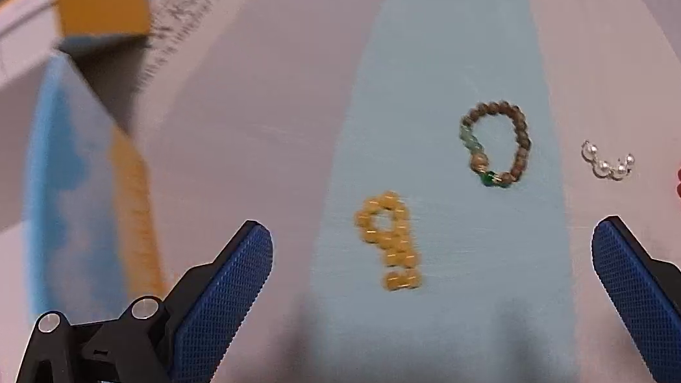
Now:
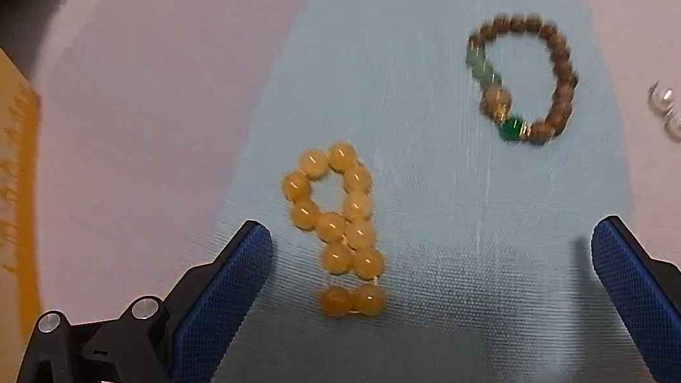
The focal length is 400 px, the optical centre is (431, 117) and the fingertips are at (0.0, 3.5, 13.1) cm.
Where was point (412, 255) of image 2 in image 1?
[434, 254]
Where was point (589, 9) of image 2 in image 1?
[545, 89]
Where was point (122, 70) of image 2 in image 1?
[218, 144]
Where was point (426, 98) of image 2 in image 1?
[437, 161]
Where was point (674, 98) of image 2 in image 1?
[597, 150]
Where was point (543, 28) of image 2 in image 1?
[510, 110]
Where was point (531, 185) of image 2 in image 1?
[501, 212]
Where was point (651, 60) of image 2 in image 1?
[589, 122]
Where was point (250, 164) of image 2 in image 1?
[333, 208]
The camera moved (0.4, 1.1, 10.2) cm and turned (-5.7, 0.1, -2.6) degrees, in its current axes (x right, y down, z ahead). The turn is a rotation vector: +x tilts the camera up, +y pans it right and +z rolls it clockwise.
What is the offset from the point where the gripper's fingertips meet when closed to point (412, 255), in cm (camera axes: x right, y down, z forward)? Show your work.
Same point in image 1: (434, 254)
Lens distortion: too large to triangulate
Depth ≈ 12.4 cm
Right of the camera ≈ -0.6 cm
Down from the camera ≈ 4.5 cm
From the fingertips = (right, down, depth) − fingertips = (-0.6, 4.5, 12.4) − (0.0, 3.5, 13.1) = (-0.6, 1.0, -0.7) cm
Between the fingers? yes
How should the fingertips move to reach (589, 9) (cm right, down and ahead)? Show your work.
Same point in image 1: (545, 89)
Lens distortion: too large to triangulate
Depth ≈ 19.9 cm
Right of the camera ≈ 8.6 cm
Down from the camera ≈ -5.9 cm
From the fingertips = (right, down, depth) − fingertips = (8.6, -5.9, 19.9) − (0.0, 3.5, 13.1) = (8.6, -9.4, 6.8) cm
Between the fingers? no
